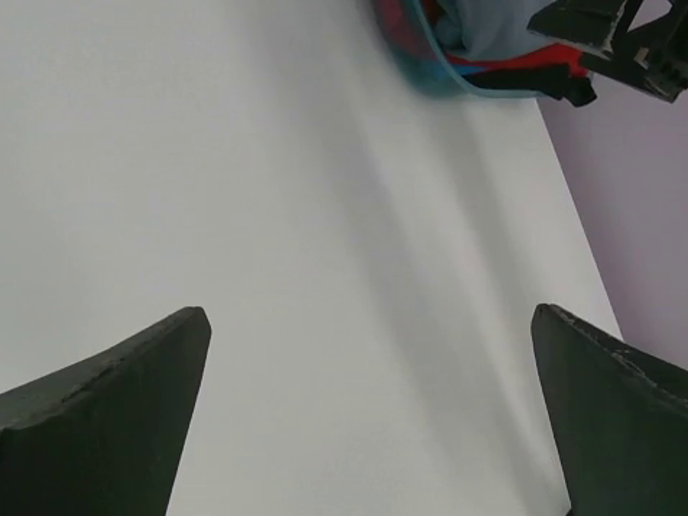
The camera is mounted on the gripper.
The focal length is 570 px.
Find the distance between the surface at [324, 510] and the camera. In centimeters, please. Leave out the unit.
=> 44.4
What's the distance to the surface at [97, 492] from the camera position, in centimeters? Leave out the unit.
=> 9.5
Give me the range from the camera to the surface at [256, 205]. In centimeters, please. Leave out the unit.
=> 46.4
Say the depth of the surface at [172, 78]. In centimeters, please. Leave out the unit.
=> 44.0
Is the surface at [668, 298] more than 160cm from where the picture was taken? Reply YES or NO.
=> NO
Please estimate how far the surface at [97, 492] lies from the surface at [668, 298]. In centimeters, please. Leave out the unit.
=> 86.7
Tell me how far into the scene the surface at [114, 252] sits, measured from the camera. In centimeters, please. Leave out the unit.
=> 38.6
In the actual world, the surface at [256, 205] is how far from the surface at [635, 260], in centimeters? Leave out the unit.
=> 60.8
